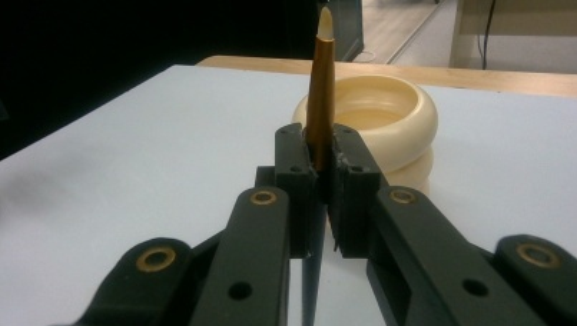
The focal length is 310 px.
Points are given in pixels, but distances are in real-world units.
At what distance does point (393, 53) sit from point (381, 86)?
2194 mm

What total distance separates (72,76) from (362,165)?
0.874 metres

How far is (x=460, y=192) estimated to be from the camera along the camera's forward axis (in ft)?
0.869

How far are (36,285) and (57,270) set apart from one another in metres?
0.018

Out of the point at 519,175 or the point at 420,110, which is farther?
the point at 519,175

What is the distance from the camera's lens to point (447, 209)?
0.833 ft

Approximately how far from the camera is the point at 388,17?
2.869 meters

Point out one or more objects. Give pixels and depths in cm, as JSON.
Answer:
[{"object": "brown pen", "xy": [319, 89], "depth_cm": 9.3}]

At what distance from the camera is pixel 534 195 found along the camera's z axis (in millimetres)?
247

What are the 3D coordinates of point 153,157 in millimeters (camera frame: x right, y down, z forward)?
(-172, -6, 399)

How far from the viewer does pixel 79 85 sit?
0.753 m

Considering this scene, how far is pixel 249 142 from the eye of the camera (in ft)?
1.265

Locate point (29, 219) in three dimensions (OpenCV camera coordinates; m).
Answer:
(-0.291, 0.064, 0.351)

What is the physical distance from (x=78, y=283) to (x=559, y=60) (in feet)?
7.693

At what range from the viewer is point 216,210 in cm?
30.3

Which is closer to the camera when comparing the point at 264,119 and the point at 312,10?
the point at 264,119

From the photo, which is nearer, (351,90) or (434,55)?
(351,90)

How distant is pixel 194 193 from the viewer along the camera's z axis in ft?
1.078
